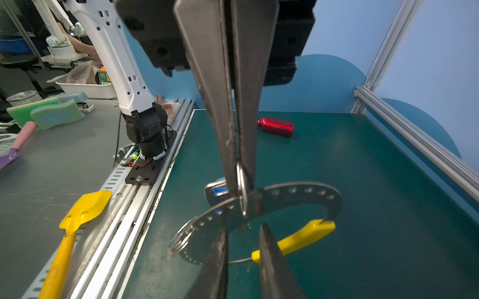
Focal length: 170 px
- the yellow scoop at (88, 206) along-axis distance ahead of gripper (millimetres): 188
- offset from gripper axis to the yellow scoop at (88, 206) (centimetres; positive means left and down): [31.4, 18.1]
